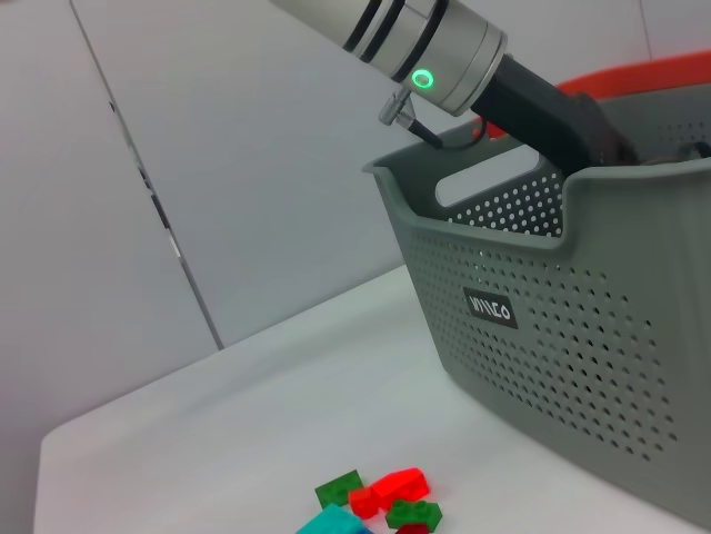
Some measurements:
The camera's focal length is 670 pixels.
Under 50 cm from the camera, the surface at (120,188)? No.
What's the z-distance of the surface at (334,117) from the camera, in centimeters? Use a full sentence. In camera coordinates, the surface at (334,117) has a depth of 91.0 cm.
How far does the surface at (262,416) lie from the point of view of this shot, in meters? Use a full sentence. From the viewpoint of this photo, the surface at (262,416) is 0.666 m away.
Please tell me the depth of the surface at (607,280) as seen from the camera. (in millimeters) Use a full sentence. Seen from the camera, the surface at (607,280) lies at a depth of 320 mm.
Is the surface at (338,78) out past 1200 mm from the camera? No.
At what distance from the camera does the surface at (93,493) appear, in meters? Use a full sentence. The surface at (93,493) lies at roughly 0.635 m from the camera.
